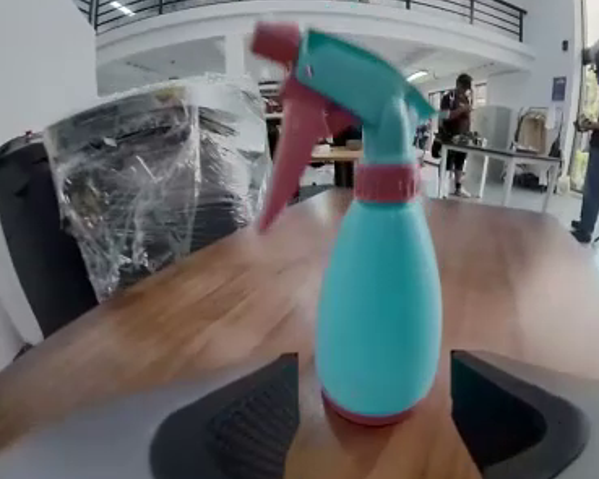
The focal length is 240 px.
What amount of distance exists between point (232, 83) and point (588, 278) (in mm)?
796

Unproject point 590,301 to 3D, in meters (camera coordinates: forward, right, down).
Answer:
(0.150, 0.322, 0.077)

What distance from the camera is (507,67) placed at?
2859 millimetres

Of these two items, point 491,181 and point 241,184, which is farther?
point 491,181

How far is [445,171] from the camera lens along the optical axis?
264.3 centimetres

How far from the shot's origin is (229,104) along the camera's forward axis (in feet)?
1.773

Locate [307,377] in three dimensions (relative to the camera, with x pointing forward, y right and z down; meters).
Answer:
(0.177, 0.002, 0.105)

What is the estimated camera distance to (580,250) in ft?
0.760

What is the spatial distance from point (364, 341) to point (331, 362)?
23 millimetres

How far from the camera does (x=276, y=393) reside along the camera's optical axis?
73 mm

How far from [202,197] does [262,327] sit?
42.0cm

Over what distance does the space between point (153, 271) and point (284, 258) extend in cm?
34.0

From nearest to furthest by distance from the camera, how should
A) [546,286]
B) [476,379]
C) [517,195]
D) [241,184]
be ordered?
[476,379]
[546,286]
[241,184]
[517,195]

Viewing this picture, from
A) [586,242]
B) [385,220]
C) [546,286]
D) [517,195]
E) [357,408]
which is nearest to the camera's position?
[385,220]

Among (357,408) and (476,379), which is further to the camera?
(357,408)

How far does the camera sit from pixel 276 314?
247 mm

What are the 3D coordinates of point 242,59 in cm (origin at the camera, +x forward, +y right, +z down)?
(318.5, -95.8, -255.0)

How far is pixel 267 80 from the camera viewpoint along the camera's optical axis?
13.133ft

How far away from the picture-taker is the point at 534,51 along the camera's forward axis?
7.485ft

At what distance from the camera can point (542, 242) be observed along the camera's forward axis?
27.8 centimetres

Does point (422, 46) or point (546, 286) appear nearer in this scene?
point (546, 286)

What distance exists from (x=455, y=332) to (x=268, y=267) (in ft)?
0.775

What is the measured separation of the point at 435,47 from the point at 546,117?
7.179 feet
